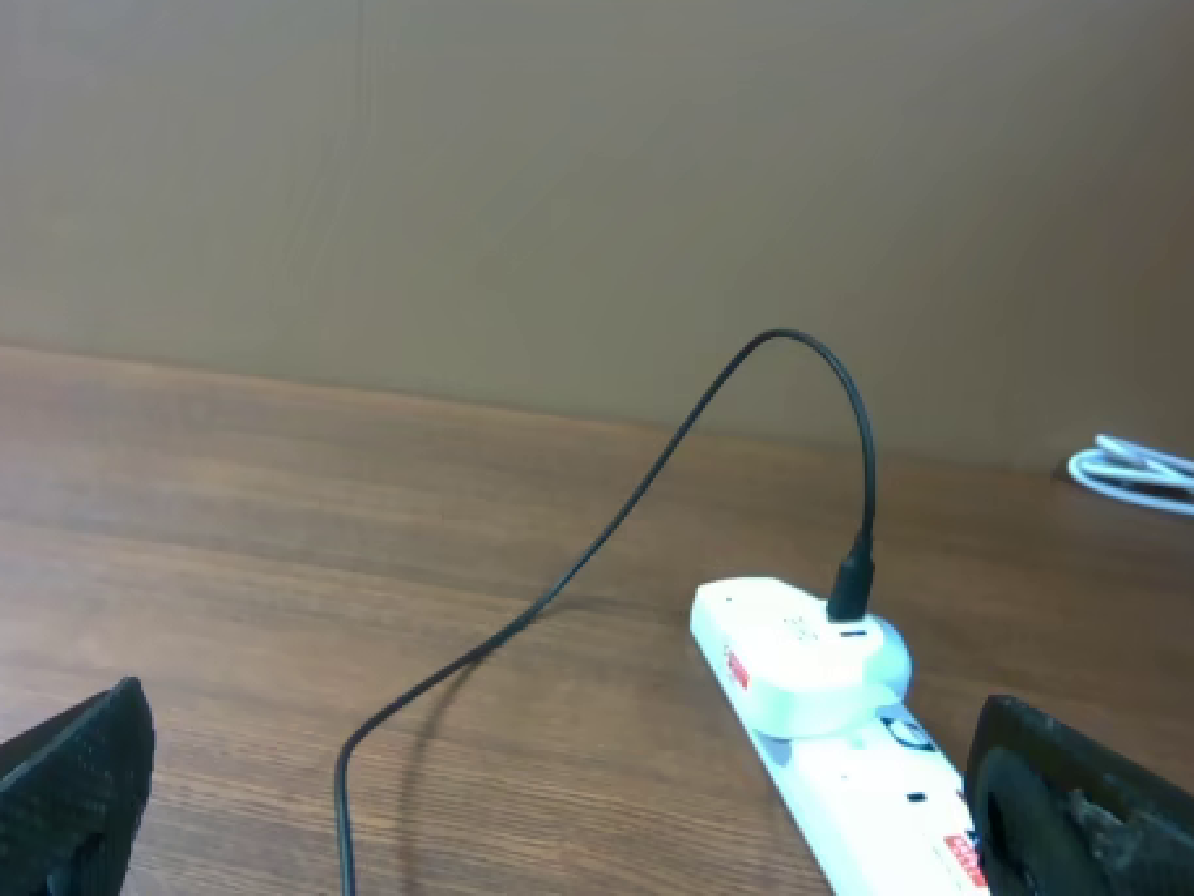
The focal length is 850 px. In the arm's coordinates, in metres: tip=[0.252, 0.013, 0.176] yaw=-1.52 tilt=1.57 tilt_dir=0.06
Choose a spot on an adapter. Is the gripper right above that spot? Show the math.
Adapter: pixel (800, 662)
Where the gripper would land: below the image
Offset right in the image ≈ 0.097 m
Offset up in the image ≈ 0.177 m
Image right, in the arm's axes = (cos(yaw), sin(yaw)) = (cos(-1.52), sin(-1.52)) = (0.051, -0.999)
Image up, in the arm's axes = (-sin(yaw), cos(yaw)) = (0.999, 0.051)
Move = offset right · image right + offset up · image up = 0.097 · (0.051, -0.999) + 0.177 · (0.999, 0.051) = (0.182, -0.088) m
New position = tip + move = (0.252, 0.013) + (0.182, -0.088) = (0.434, -0.075) m
Length of the move = √(0.182² + (-0.088)²) = 0.202 m
Lined up (within 0.02 m)? 0.202 ≥ 0.02, so no
